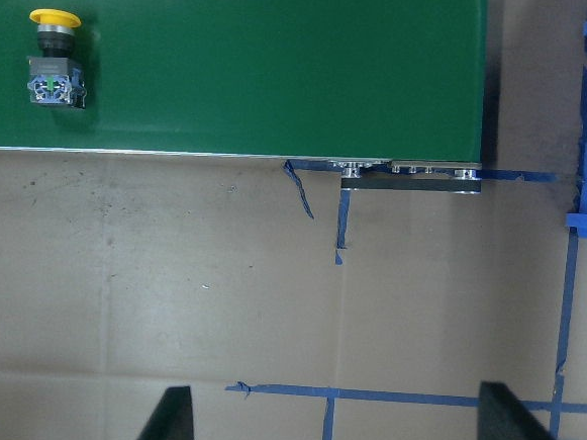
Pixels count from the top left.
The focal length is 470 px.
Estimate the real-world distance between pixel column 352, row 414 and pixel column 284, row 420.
Approximately 7.3 centimetres
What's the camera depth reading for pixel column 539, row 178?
Approximately 48.0 centimetres
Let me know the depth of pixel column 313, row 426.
Approximately 50.2 centimetres
